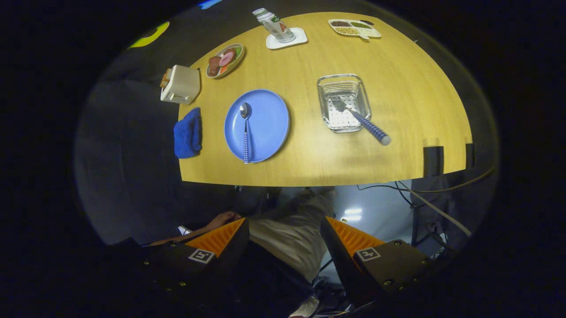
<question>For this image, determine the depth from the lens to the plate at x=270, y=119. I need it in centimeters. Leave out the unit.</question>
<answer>35.0</answer>
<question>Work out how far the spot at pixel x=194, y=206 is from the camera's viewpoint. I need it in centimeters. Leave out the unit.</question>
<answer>98.6</answer>
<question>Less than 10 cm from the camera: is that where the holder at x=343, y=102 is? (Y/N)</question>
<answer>N.</answer>
